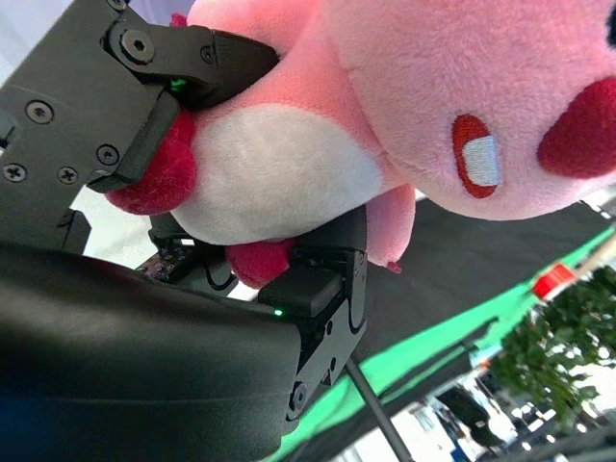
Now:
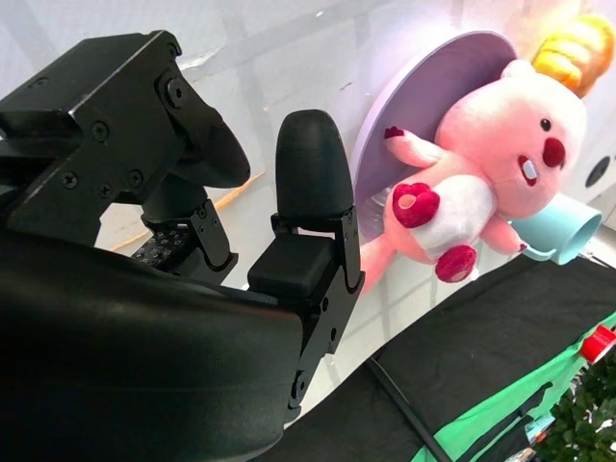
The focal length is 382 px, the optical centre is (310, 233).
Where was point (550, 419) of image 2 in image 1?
[496, 348]
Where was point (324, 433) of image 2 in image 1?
hidden
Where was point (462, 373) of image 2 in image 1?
[401, 305]
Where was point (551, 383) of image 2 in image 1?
[497, 318]
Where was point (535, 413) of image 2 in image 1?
[481, 343]
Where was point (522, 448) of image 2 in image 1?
[465, 372]
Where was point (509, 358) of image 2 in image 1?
[454, 292]
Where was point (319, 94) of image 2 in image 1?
out of view
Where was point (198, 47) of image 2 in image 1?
out of view
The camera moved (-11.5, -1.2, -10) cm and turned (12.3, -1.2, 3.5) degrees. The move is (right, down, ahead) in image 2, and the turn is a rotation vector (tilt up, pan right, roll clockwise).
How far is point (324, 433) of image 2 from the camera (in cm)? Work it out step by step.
Match in image 1: hidden, so can't triangulate
Estimated depth ~ 77.3 cm
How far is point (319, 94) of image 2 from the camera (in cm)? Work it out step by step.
Match in image 1: out of view, so can't triangulate
Estimated depth ~ 26.6 cm
